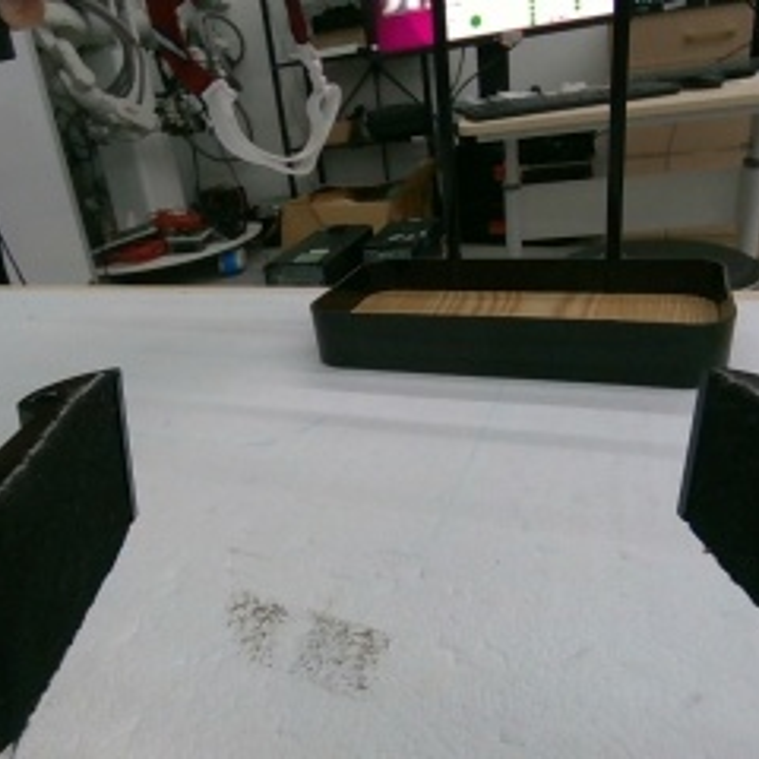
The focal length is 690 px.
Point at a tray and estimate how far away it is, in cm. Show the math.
Position in the image: (526, 343)
Edge pixels: (314, 324), (732, 324)
Size in the image = 732 - 314 = 418 px
Real size ~ 18.8 cm
Distance = focal length * real size / size in the image = 690 * 18.8 / 418 = 31.0 cm
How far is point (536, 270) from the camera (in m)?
0.395
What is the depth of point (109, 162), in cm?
288.8
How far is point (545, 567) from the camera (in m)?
0.207
